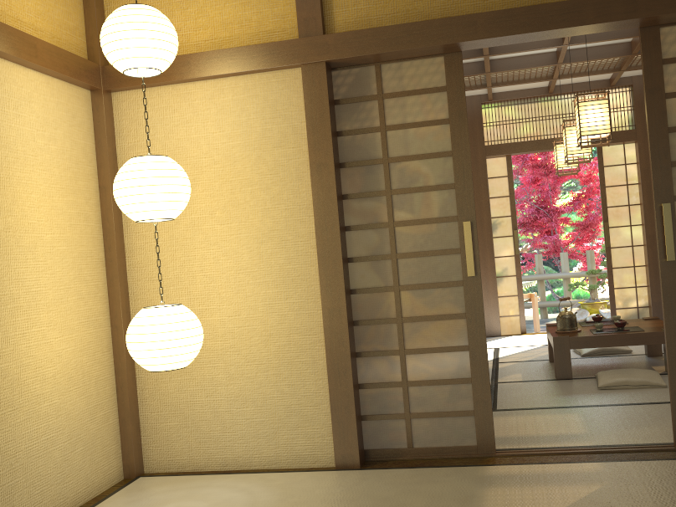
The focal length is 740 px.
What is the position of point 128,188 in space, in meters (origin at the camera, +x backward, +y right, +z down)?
(-3.45, -0.96, -0.30)

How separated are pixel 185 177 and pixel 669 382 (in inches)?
106

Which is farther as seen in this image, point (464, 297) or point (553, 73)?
point (553, 73)

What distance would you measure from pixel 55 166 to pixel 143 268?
78 cm

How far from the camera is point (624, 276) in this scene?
29.3 feet

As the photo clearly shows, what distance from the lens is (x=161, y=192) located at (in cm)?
346

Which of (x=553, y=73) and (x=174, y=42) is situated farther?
(x=553, y=73)

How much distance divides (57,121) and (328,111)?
143 centimetres

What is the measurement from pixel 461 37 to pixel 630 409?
8.66 feet

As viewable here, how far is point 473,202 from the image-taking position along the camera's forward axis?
4056 millimetres

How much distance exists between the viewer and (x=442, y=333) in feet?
13.5

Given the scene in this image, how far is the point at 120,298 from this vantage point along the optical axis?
14.1 ft

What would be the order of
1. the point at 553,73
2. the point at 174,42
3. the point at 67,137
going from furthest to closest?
the point at 553,73 > the point at 67,137 > the point at 174,42

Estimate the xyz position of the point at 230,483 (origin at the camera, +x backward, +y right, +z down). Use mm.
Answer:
(-3965, -569, 1224)

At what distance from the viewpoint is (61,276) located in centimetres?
388

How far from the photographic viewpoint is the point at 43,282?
12.2ft

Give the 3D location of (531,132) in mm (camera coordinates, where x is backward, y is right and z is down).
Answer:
(-9035, 2382, -1487)

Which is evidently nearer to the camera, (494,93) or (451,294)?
(451,294)

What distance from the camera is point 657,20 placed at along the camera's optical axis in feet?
12.3

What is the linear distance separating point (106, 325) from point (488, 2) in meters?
2.76

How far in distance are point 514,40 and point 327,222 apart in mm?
1395

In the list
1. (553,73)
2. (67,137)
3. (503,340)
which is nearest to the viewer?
(67,137)

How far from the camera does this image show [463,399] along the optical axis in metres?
4.09
